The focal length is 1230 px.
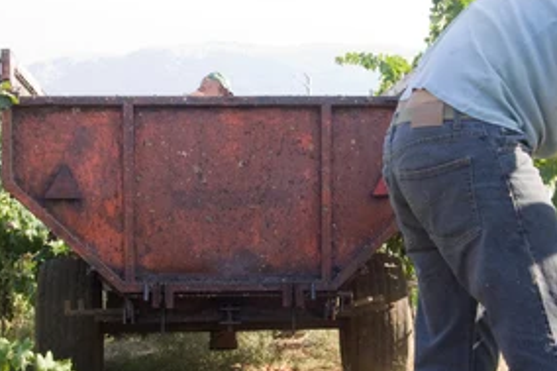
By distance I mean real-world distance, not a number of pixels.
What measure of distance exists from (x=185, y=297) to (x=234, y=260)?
0.44m

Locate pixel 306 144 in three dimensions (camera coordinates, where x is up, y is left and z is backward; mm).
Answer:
(238, -165, -7116)

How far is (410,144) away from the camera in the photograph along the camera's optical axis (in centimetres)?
284

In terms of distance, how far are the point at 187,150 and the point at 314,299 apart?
1.14 m

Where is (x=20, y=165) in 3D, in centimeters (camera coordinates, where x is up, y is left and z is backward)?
(11, 143, -688)

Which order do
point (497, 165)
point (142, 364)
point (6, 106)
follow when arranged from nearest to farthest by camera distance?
point (497, 165), point (6, 106), point (142, 364)

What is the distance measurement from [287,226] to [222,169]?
19.6 inches

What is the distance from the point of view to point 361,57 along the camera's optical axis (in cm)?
1134

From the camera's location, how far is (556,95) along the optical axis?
9.12 ft

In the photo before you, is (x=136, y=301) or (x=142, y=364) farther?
(x=142, y=364)

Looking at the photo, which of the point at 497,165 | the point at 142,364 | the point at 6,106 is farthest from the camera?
the point at 142,364

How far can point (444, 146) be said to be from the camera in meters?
2.76

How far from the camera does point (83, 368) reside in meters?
7.39

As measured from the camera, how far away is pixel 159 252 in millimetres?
7036

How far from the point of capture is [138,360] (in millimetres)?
8897

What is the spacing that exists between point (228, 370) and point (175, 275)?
174cm

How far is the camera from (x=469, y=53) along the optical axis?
2824 millimetres

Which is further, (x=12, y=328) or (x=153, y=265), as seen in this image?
(x=12, y=328)

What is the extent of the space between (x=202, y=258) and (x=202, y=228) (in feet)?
0.57

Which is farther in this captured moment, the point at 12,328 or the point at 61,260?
the point at 12,328

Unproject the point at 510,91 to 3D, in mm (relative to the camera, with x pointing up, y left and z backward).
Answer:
(213, -526, -2773)

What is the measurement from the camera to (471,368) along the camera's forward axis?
3.12 metres

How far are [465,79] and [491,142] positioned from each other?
17cm
